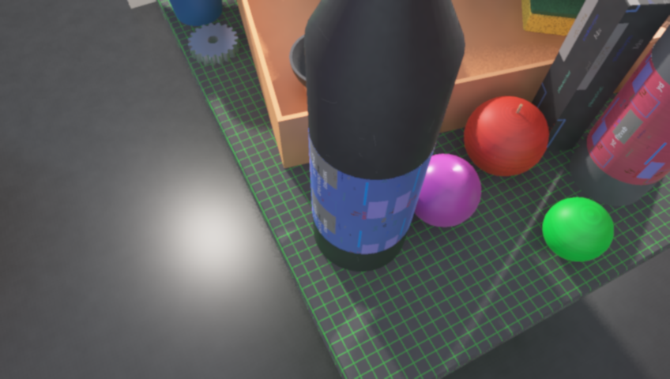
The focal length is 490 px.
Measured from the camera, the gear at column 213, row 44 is 575 mm away.
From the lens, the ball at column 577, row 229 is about 414 mm away.
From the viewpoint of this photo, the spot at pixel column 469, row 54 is 587 mm away.
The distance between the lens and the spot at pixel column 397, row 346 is 412 mm.
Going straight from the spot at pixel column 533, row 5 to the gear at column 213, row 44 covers 381 mm.
